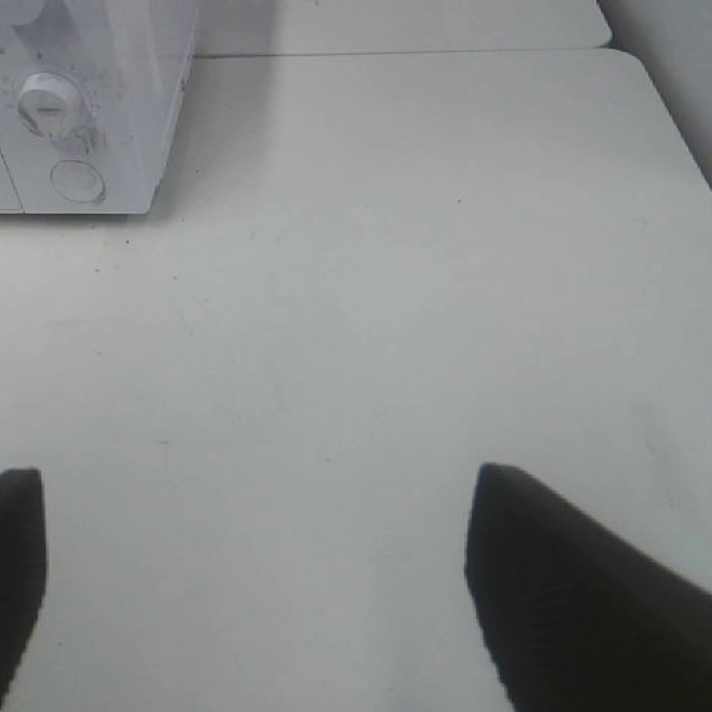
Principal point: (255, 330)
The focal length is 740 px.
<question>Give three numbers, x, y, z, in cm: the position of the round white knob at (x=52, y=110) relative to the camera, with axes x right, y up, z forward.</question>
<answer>(-12.3, 13.1, 45.1)</answer>
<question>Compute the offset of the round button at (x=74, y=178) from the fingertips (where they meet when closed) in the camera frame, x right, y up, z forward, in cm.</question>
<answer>(-12.4, 13.3, 38.8)</answer>
